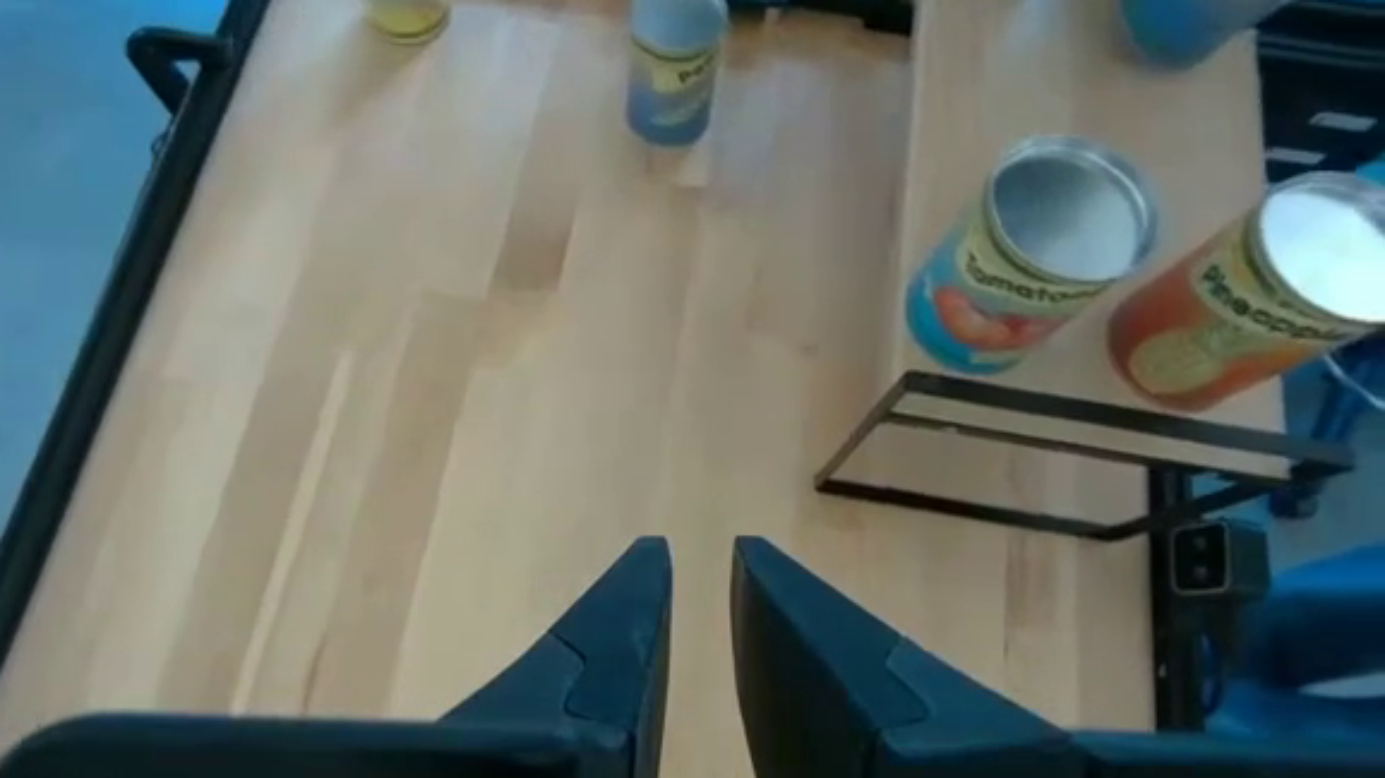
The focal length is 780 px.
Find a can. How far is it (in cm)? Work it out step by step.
Pixel: (1052, 238)
Edge pixels: (974, 204), (1079, 309)
Size in the image = √((1079 − 974)² + (309 − 204)²) = 148 px
True size ≈ 6.0 cm
Depth = focal length × true size ÷ size in the image = 780 × 6.0 ÷ 148 = 31.6 cm
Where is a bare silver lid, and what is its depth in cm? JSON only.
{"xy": [1323, 210], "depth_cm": 31.6}
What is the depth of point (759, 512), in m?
0.519
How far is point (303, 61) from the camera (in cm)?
62.6
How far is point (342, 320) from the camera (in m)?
0.556
